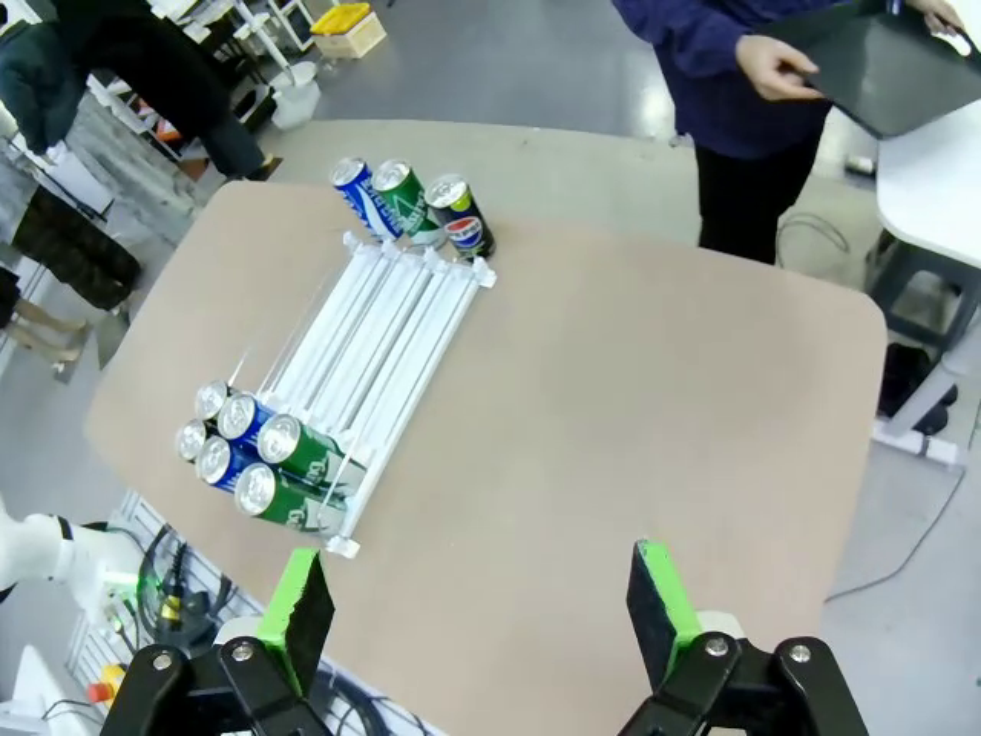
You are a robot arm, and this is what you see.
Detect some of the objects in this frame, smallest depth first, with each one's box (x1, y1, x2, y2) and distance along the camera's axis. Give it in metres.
1. green soda can: [235, 463, 346, 535]; 0.497 m
2. green soda can: [258, 414, 366, 497]; 0.510 m
3. blue soda can: [195, 437, 258, 492]; 0.529 m
4. blue soda can: [218, 393, 274, 452]; 0.540 m
5. black pepsi can: [425, 175, 495, 261]; 0.610 m
6. green soda can: [371, 159, 446, 250]; 0.632 m
7. blue soda can: [331, 158, 403, 241]; 0.663 m
8. white can rack: [256, 233, 497, 558]; 0.691 m
9. black stool: [866, 232, 981, 353]; 1.070 m
10. yellow bin: [311, 3, 386, 58]; 2.574 m
11. white trash can: [271, 61, 322, 130]; 2.588 m

